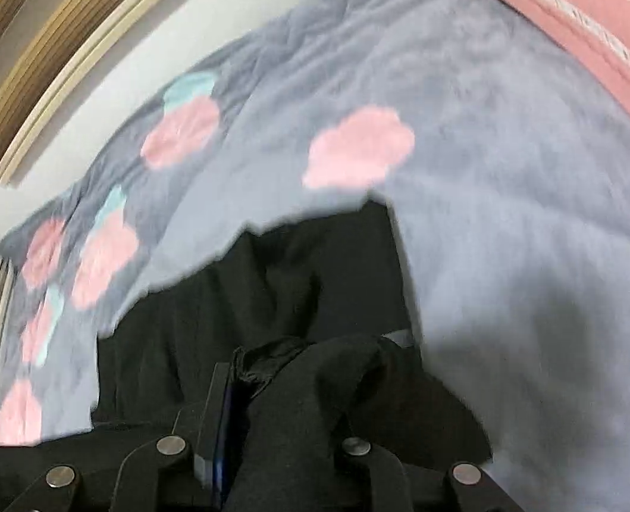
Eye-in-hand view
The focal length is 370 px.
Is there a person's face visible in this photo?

No, there isn't.

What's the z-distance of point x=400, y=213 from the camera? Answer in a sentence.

I'd estimate 379 millimetres.

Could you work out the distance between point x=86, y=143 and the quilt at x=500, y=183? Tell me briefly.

About 943 millimetres, straight-line.

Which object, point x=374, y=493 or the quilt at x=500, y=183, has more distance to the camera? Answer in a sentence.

The quilt at x=500, y=183 is the more distant one.

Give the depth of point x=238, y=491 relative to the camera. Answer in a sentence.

The camera is 71 millimetres from point x=238, y=491.

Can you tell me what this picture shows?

A dark gripper with round metal fasteners is over black fabric lying on a grayish-blue cover with pink and pale aqua shapes.

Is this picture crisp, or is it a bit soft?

It is a bit soft, with blurry edges and little fine detail.

